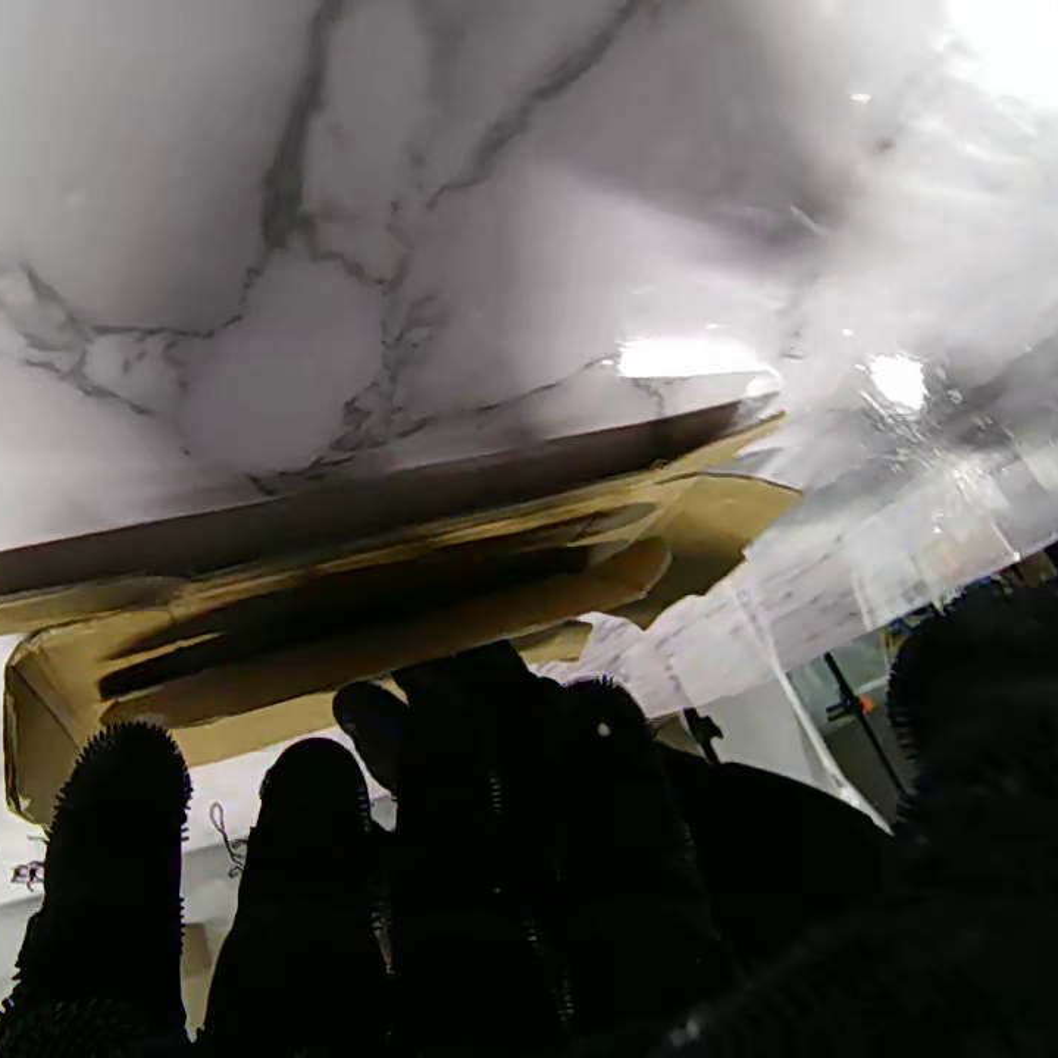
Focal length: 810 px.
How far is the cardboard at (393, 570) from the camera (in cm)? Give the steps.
Actual size ≈ 18.3 cm
Edges: (4, 694), (712, 470)
Apparent size = √((712 - 4)² + (694 - 470)²) = 743 px
Depth = focal length × actual size / apparent size = 810 × 18.3 / 743 = 20.0 cm
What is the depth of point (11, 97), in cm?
7.5
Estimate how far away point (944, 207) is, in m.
0.152
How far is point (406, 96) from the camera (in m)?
0.089
